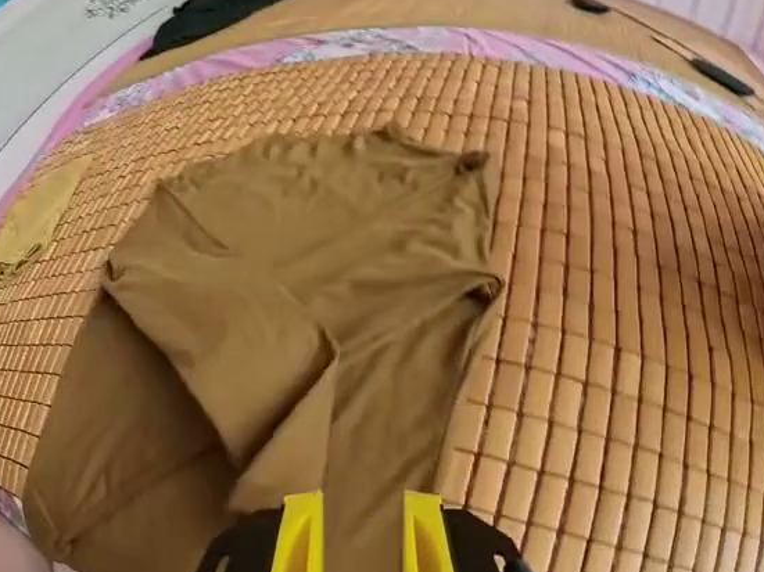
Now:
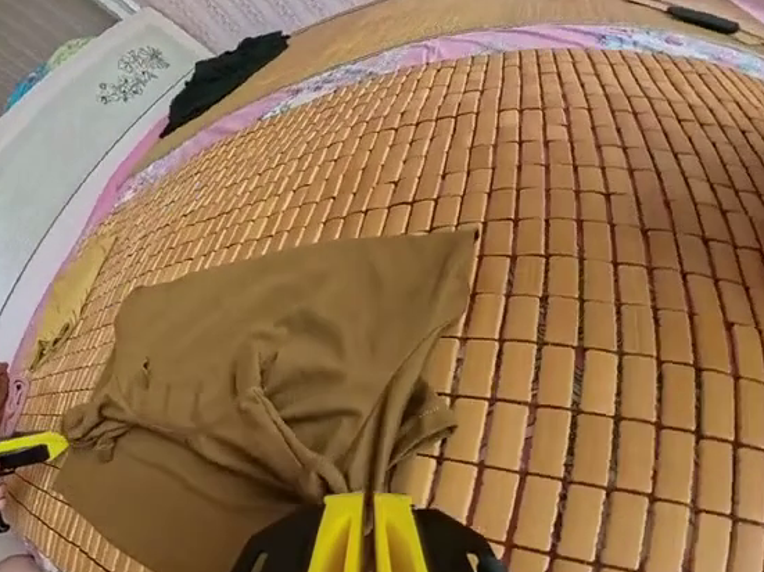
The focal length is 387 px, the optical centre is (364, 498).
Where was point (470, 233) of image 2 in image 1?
[532, 236]
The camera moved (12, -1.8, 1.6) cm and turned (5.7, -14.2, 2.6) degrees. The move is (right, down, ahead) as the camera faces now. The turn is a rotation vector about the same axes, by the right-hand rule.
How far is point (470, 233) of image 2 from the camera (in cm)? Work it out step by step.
Match in image 1: (532, 236)
Lens distortion: too large to triangulate
Estimated depth ≈ 22.3 cm
